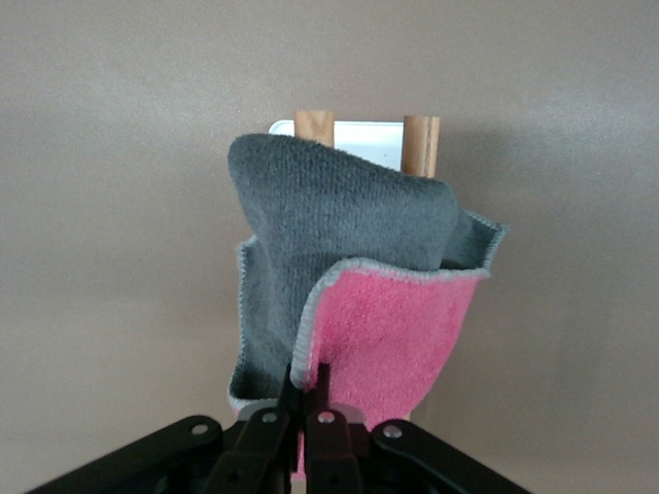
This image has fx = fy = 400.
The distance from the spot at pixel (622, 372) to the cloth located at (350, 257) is twelve inches.
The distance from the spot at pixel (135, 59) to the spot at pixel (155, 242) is five inches.
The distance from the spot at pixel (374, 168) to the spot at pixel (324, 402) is three inches.
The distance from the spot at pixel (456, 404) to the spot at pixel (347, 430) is ten inches.
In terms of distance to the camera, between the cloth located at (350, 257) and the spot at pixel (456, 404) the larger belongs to the spot at pixel (456, 404).
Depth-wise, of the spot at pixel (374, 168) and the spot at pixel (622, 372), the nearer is the spot at pixel (374, 168).
